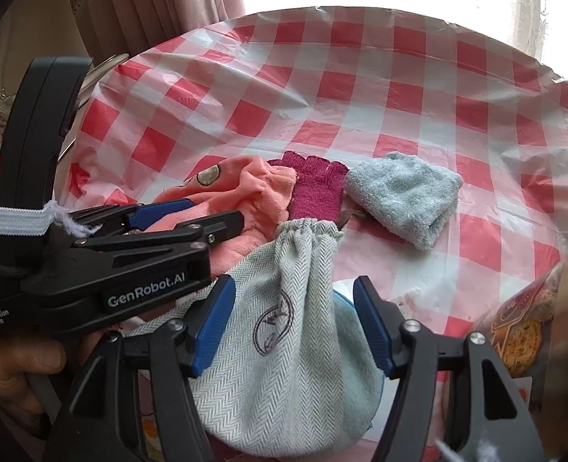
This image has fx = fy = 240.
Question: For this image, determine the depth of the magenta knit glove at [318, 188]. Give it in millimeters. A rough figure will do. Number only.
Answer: 238

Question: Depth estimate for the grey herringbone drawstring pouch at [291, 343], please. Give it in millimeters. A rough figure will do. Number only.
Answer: 102

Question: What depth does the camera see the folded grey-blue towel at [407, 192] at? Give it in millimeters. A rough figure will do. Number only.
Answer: 196

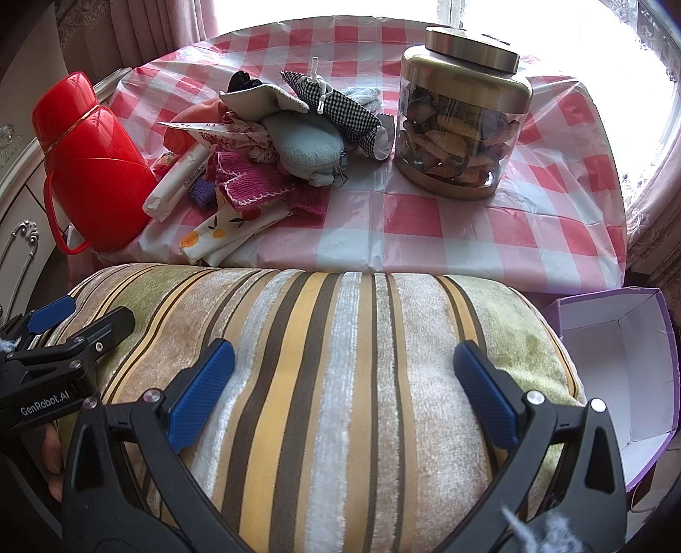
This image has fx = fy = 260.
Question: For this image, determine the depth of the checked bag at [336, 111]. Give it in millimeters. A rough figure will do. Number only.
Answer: 239

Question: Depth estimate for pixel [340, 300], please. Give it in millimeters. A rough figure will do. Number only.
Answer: 135

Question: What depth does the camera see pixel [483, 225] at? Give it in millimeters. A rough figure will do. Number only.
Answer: 239

